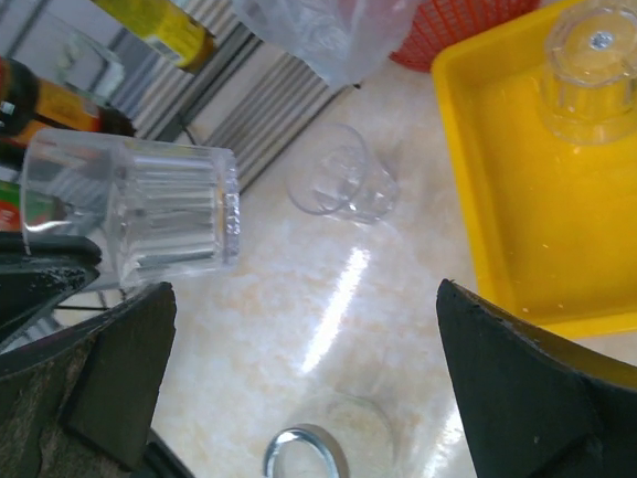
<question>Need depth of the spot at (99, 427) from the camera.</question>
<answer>Estimated at 9.5 centimetres.</answer>
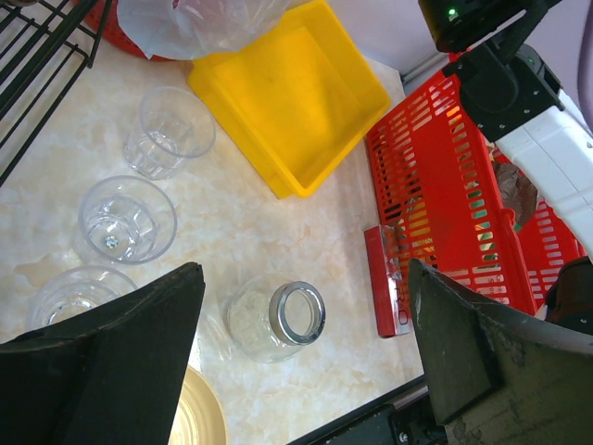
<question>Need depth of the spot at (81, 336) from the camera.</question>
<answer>Estimated at 7.3 centimetres.</answer>
